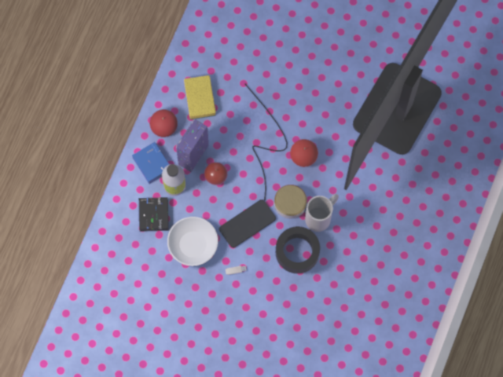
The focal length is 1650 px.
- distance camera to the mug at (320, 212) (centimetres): 429
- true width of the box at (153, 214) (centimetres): 7
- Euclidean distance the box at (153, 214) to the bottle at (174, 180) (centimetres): 12
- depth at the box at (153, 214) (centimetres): 426
